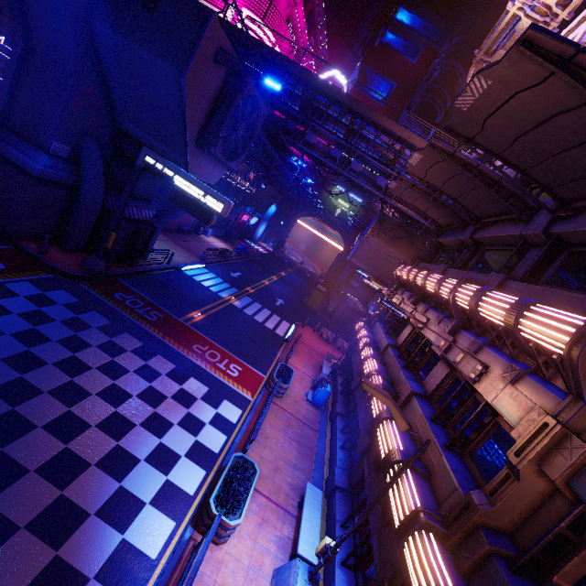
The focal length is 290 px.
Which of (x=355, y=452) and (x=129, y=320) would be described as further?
(x=129, y=320)

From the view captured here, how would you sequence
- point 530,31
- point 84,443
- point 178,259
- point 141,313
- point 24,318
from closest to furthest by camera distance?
point 530,31, point 84,443, point 24,318, point 141,313, point 178,259

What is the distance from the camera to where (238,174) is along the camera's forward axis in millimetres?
52938

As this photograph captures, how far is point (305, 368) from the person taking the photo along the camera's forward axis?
20281 mm

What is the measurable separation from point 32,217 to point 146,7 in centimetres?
1106

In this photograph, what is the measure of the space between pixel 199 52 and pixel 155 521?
16.6 metres

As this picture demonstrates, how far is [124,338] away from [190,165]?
9.70 m

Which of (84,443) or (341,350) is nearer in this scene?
(84,443)

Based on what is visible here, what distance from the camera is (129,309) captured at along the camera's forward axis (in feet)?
49.8

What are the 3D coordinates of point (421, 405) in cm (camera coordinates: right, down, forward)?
(413, 360, 940)

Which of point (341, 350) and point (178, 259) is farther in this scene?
point (341, 350)

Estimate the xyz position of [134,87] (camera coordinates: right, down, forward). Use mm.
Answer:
(-7586, -9816, 13992)

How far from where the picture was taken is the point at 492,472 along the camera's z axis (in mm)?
6504

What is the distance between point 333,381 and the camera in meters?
20.8

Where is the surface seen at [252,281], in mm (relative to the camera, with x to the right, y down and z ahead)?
(-4580, -1287, 32938)

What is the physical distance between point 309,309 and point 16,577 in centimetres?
3183

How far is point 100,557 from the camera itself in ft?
21.2

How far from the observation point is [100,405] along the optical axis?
962 cm

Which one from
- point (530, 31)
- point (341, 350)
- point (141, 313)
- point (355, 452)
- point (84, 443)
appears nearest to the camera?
point (530, 31)

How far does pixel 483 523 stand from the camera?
516 centimetres

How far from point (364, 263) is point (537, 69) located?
29452 mm

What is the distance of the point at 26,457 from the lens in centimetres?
730

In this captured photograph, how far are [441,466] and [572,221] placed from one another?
7.27 metres
